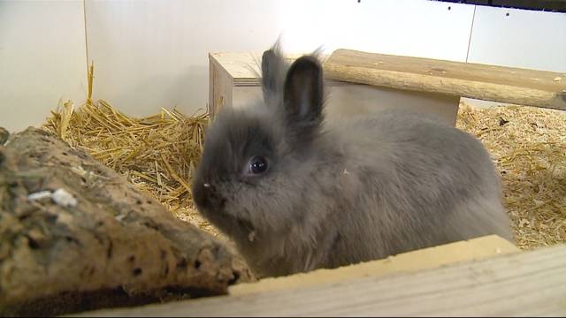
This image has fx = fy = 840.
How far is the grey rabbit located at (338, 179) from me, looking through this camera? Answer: 26.9 in
